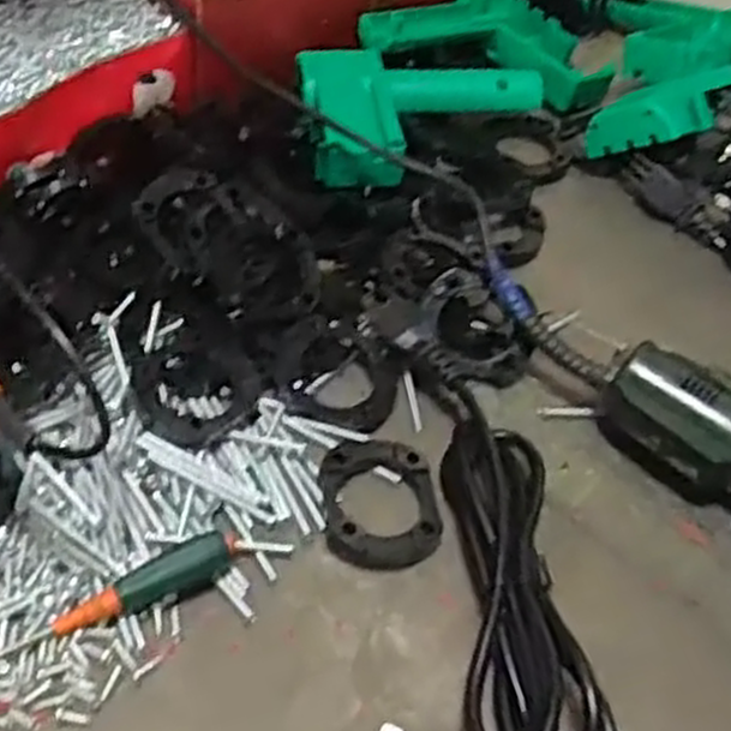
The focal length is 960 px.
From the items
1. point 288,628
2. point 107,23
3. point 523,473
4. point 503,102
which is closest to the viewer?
point 288,628

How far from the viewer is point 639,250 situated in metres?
0.56

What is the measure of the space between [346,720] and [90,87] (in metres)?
0.34

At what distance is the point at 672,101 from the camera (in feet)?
1.78

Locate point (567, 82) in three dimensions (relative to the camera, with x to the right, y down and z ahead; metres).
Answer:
(0.128, -0.181, 0.614)

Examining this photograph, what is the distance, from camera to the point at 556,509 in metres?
0.44

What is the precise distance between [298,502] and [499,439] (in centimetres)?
9.4

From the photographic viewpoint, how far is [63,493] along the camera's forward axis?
0.40m

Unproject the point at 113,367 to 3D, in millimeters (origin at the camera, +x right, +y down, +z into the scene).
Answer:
(-116, 1, 435)

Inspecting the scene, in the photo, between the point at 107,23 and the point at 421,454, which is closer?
the point at 421,454

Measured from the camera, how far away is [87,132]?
0.49 metres

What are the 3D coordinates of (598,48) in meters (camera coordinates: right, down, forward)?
(0.167, -0.228, 0.691)

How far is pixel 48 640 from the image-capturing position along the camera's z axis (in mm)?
374

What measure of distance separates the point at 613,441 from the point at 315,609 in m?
0.17

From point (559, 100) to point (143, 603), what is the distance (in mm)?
415

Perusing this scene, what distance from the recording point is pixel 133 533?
15.86 inches

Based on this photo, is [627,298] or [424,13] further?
[424,13]

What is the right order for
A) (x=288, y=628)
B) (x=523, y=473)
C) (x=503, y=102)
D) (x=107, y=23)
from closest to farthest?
(x=288, y=628) < (x=523, y=473) < (x=107, y=23) < (x=503, y=102)

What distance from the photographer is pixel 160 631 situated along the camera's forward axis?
0.38 metres

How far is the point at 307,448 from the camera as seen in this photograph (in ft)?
1.44

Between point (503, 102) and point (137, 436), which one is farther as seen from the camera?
point (503, 102)

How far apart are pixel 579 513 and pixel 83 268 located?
266 mm

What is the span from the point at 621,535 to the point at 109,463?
0.737ft
